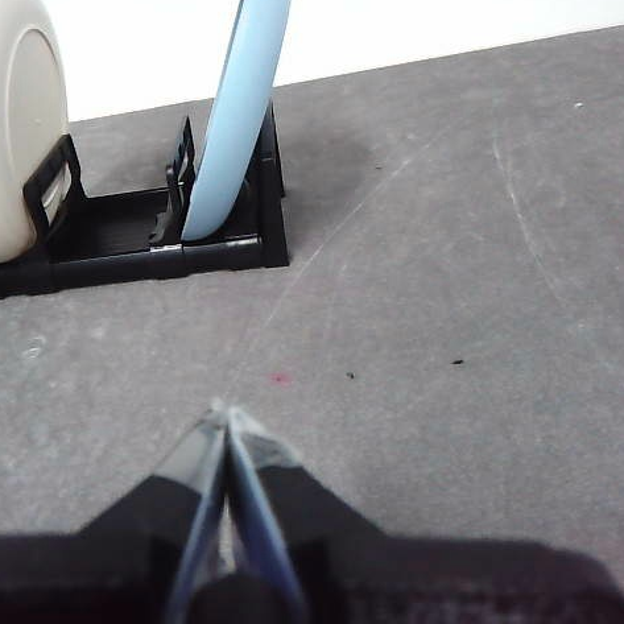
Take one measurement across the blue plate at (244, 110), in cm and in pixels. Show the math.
Real size: about 2.9 cm
Edge pixels: (211, 109), (262, 123)
Size in pixels = sqrt((262 - 211)^2 + (123 - 109)^2) = 53 px
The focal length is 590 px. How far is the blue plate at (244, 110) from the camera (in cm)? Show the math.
Distance = focal length * real size / size in pixels = 590 * 2.9 / 53 = 32.3 cm
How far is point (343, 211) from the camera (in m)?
0.442
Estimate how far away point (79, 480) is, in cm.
27.6
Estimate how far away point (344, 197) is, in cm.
46.0
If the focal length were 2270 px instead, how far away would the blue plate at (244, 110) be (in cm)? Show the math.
Distance = focal length * real size / size in pixels = 2270 * 2.9 / 53 = 124.2 cm
